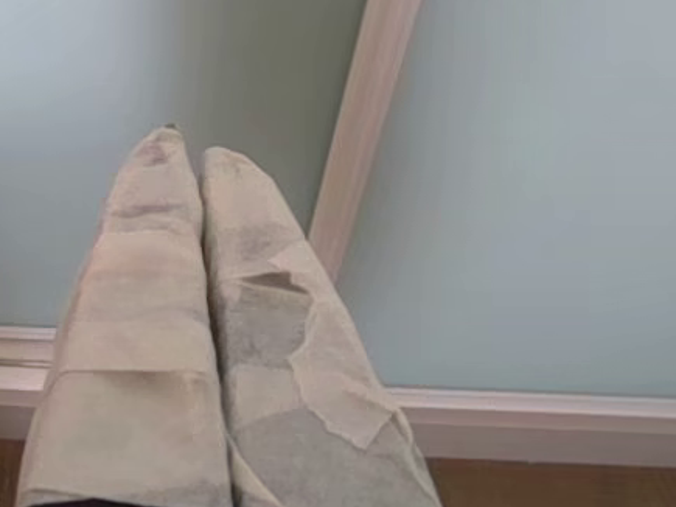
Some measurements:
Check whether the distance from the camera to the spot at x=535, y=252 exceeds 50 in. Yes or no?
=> No
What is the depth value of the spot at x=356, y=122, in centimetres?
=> 56.8
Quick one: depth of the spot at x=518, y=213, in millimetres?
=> 648
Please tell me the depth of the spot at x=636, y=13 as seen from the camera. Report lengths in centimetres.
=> 52.9
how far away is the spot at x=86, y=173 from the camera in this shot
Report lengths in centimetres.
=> 62.3
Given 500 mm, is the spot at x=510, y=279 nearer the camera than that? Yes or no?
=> No
